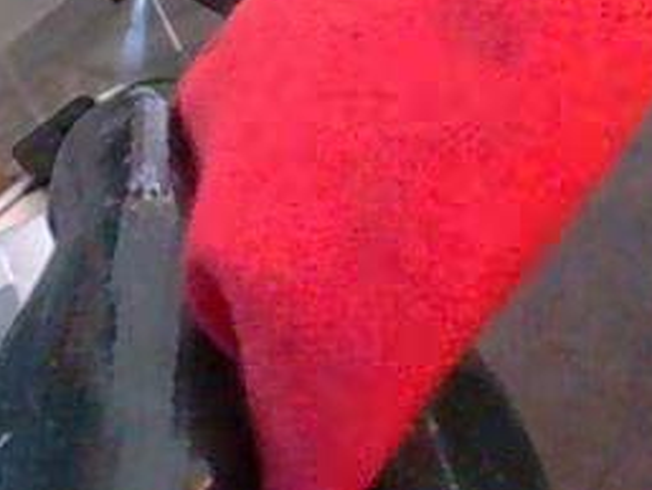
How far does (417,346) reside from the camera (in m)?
0.06

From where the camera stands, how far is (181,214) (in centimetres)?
6.6

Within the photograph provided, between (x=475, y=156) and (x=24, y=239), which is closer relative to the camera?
(x=475, y=156)

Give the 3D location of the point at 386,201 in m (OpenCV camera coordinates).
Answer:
(0.003, -0.003, 0.060)

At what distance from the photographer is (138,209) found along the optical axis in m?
0.07

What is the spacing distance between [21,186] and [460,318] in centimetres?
84.5

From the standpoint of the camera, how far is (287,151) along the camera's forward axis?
6.3 centimetres

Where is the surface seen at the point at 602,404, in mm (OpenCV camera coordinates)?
(103, 60, 418)

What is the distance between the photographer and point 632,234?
0.46 m

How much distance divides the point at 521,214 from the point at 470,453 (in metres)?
0.01

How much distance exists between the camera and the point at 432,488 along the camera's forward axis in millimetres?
59

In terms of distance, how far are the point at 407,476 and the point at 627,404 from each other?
0.38m

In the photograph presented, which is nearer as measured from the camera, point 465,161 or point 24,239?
point 465,161

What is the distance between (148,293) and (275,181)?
0.01m

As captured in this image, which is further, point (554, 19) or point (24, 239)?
point (24, 239)

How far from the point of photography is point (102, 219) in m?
0.06

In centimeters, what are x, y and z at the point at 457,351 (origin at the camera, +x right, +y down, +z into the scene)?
(0.7, 0.6, 5.9)

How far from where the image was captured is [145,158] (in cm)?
7.0

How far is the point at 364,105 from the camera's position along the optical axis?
0.207ft

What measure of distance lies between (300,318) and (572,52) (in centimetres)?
2.2
